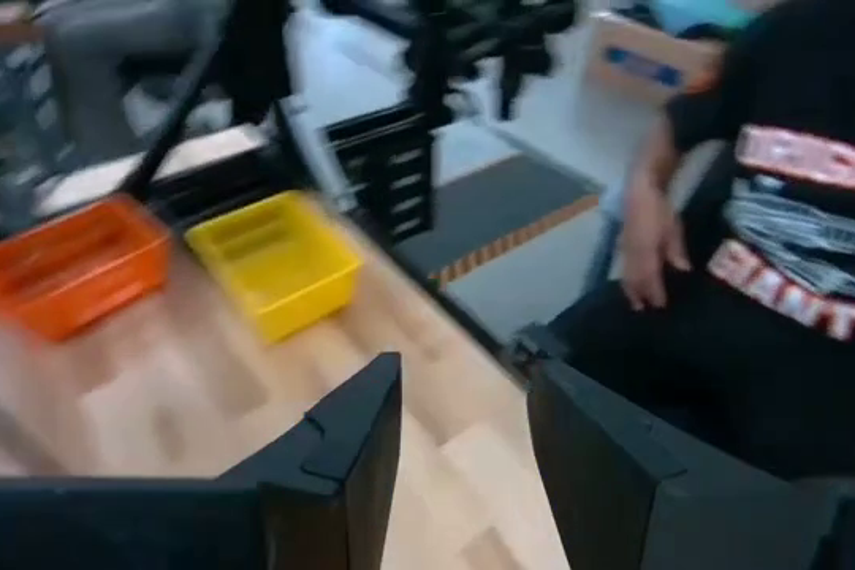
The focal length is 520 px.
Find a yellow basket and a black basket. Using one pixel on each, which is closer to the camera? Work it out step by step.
Yellow basket: at (282, 262), depth ≈ 56.4 cm
Black basket: at (380, 141), depth ≈ 74.3 cm
Compare the depths: 56.4 < 74.3
Closer to the camera: yellow basket
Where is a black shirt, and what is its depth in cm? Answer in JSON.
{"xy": [806, 228], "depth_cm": 65.4}
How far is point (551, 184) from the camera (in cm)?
225.5
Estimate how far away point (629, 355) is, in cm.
85.4
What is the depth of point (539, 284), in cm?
179.2
